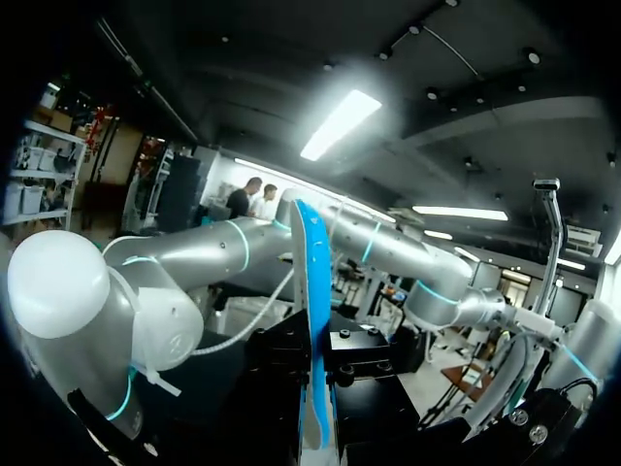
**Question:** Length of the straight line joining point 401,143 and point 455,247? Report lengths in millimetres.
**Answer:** Around 3985 mm, point to point.

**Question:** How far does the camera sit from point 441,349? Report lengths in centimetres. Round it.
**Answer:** It's roughly 271 cm from the lens.

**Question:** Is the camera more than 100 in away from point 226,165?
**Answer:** yes

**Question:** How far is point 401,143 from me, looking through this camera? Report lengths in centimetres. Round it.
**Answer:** Its depth is about 237 cm.

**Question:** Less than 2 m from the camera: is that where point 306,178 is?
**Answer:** no

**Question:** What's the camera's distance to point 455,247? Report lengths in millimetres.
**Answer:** Maybe 4794 mm.

